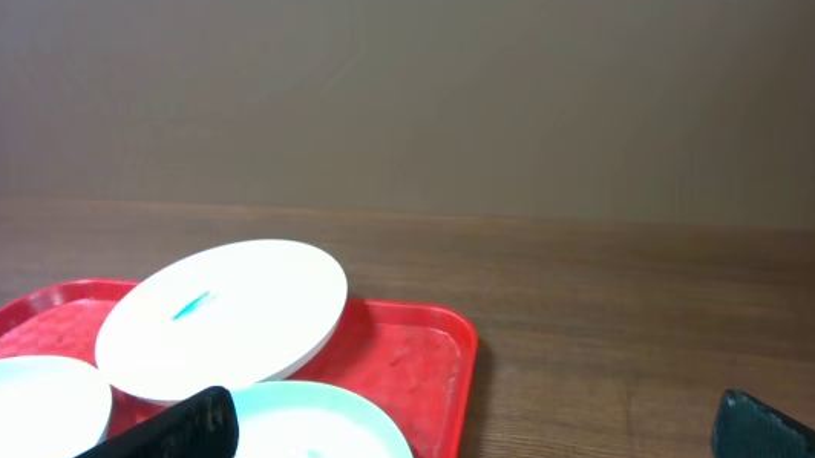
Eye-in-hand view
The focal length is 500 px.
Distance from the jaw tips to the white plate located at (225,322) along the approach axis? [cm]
The white plate located at (225,322) is 27.0 centimeters ahead.
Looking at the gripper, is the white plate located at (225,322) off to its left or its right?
Left, that's it.
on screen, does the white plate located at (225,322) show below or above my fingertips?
In the frame, the white plate located at (225,322) is above the fingertips.
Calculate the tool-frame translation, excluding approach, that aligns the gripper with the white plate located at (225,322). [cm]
The alignment correction needed for the white plate located at (225,322) in the gripper frame is 21.0 centimeters left and 17.1 centimeters down.
